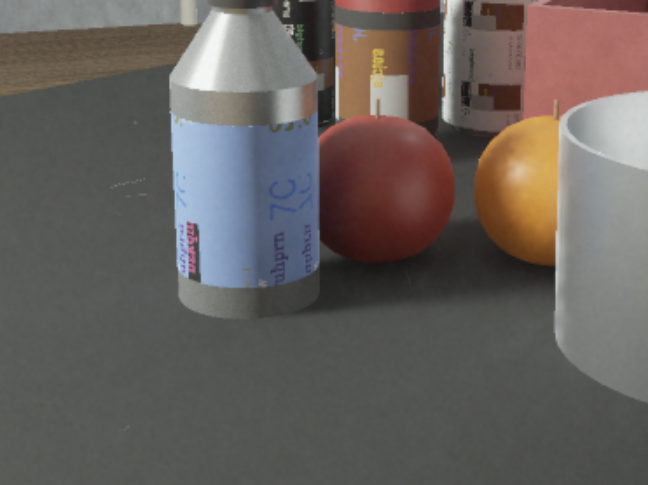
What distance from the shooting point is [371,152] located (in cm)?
63.0

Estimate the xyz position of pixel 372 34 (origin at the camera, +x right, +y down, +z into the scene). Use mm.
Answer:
(30, -127, 803)

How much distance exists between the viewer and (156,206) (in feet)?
2.491

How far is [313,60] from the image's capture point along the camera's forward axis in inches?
35.75

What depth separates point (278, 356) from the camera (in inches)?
22.05

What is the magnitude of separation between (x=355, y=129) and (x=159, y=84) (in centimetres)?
45.1

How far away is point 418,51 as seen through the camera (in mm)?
810

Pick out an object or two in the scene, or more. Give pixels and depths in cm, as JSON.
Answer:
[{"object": "bottle", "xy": [388, 20], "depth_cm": 79.9}, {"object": "jar", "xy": [493, 20], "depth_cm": 87.2}]

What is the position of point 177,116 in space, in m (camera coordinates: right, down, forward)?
(-0.064, -0.055, 0.586)

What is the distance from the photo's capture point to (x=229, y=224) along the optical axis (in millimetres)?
586

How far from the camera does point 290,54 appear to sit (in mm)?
581

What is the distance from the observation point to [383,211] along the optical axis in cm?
62.8
